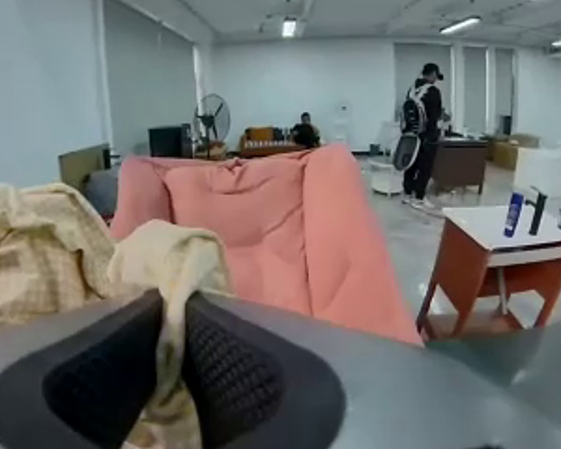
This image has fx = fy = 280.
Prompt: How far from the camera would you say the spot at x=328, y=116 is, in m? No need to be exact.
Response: about 5.81 m

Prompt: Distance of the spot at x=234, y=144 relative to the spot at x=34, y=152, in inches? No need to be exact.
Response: about 190 in

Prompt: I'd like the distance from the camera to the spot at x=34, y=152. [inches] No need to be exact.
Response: about 54 in

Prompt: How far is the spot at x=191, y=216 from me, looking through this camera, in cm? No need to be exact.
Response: about 74 cm

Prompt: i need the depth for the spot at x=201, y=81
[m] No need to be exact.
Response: about 4.93 m

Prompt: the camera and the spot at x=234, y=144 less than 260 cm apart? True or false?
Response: false

